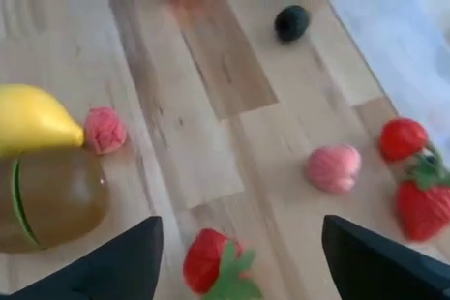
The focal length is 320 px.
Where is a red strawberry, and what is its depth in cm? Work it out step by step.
Pixel: (403, 140)
Edges: (392, 120), (410, 155)
Size in the image = sqrt((410 - 392)^2 + (155 - 120)^2) = 39 px
Physical size ≈ 2.3 cm
Distance = focal length * physical size / size in the image = 320 * 2.3 / 39 = 18.9 cm
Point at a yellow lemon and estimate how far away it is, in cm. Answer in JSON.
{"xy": [20, 121], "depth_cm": 16.1}
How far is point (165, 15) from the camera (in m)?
0.238
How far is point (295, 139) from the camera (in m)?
0.199
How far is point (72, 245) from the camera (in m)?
0.173
